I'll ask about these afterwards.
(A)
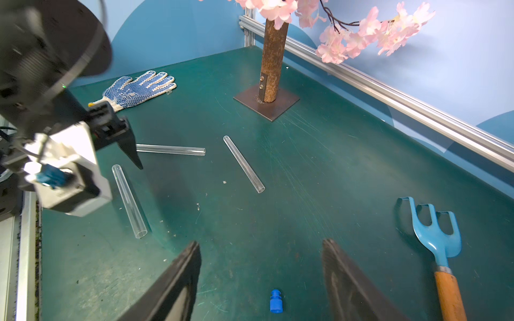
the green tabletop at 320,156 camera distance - 41.2cm.
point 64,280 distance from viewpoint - 23.6cm.
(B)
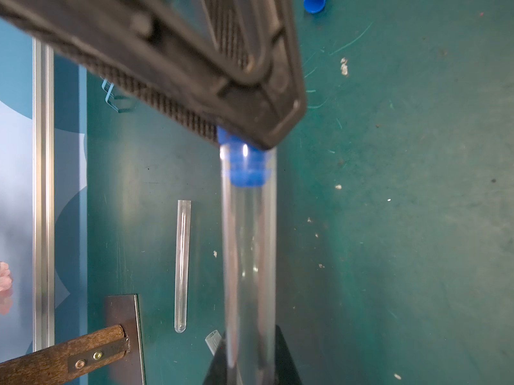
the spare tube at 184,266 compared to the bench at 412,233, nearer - The bench.
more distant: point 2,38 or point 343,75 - Point 2,38.
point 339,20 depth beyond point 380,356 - 3.0cm.
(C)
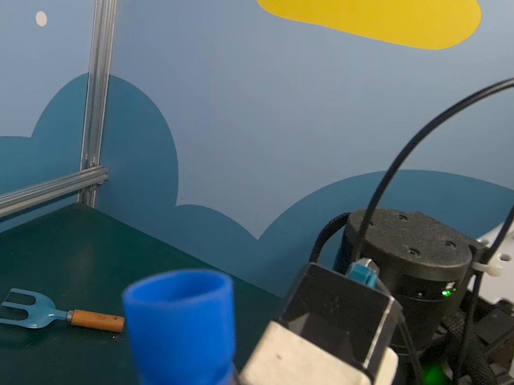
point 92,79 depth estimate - 65.0cm.
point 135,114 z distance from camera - 68.5cm.
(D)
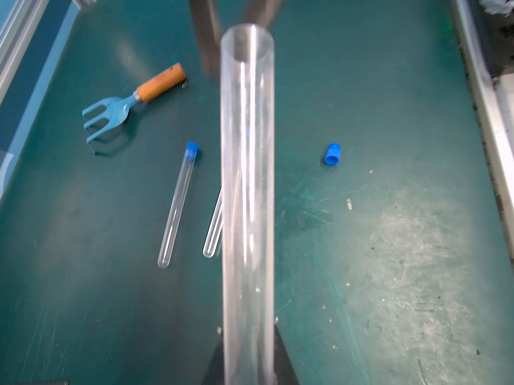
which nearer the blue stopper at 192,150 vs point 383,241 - Point 383,241.
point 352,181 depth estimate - 24.4cm.
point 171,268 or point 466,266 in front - Point 466,266.
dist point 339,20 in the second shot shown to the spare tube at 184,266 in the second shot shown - 25.7cm.
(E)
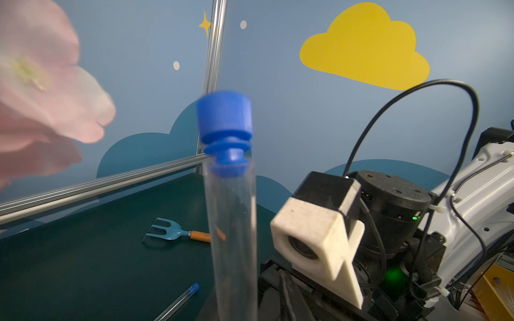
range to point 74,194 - 41.2cm.
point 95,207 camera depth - 49.4cm.
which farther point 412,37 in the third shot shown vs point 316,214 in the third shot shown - Point 316,214 in the third shot shown.
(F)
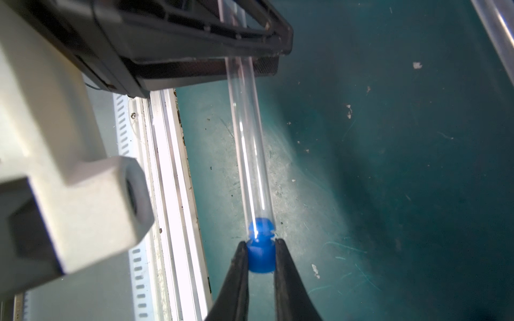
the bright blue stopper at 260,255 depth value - 8.6cm.
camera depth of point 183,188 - 24.3cm.
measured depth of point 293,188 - 18.2cm.
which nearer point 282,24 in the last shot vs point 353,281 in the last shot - Point 282,24 in the last shot.
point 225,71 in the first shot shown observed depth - 64.8cm.
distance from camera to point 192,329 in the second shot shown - 23.7cm.
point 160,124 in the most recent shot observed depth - 27.4cm.
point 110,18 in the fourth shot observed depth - 46.9cm.
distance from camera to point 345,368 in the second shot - 14.2cm.
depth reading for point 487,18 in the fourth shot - 27.3cm.
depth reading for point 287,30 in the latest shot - 9.9cm.
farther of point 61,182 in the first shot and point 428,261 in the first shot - Point 428,261 in the first shot.
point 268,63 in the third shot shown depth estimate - 61.3cm.
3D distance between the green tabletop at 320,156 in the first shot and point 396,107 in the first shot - 22.7cm.
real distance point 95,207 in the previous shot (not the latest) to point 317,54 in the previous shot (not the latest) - 75.4cm.
